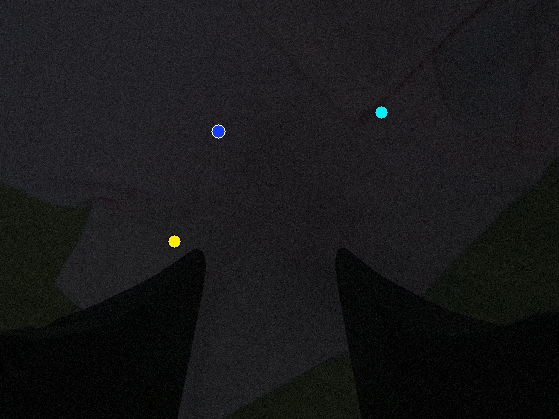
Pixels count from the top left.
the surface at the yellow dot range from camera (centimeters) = 23.5
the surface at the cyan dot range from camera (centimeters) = 20.3
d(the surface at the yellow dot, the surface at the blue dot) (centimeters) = 8.0
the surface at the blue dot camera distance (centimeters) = 21.9
